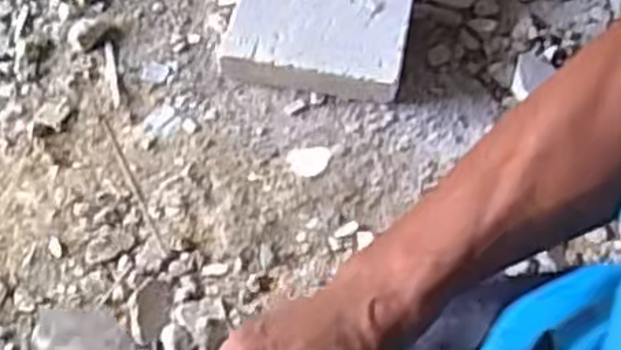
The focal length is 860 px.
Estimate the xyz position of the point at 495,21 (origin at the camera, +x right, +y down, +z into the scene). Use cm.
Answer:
(33.7, -28.4, 162.1)

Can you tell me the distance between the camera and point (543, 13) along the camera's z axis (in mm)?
1645

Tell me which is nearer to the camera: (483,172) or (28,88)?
(483,172)

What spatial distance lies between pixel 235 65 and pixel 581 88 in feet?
3.444

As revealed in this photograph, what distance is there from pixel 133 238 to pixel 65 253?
11.4cm

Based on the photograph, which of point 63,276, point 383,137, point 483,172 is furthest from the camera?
point 383,137

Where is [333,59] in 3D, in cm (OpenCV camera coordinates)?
(3.7, -19.4, 144.9)

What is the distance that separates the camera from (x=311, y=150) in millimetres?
1481

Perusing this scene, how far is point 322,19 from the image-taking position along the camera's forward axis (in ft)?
4.845

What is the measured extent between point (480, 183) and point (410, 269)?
6.0cm

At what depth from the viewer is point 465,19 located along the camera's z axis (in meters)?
1.615

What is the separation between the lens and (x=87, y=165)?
143.3 cm

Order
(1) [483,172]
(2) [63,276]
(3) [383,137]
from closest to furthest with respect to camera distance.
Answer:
(1) [483,172] → (2) [63,276] → (3) [383,137]

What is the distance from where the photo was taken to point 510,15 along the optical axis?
163.5 cm

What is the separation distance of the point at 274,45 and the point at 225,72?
0.107 m

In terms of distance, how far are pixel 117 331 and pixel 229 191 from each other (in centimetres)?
29.1

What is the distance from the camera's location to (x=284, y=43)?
1.453 m

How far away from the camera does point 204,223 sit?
1401 mm

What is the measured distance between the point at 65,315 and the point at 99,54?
1.555ft

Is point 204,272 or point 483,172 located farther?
point 204,272

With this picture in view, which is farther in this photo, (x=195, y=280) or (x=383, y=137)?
(x=383, y=137)

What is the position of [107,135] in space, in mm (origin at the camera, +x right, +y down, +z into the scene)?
(-352, -69, 1462)

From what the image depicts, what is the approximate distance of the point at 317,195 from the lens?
1446 mm
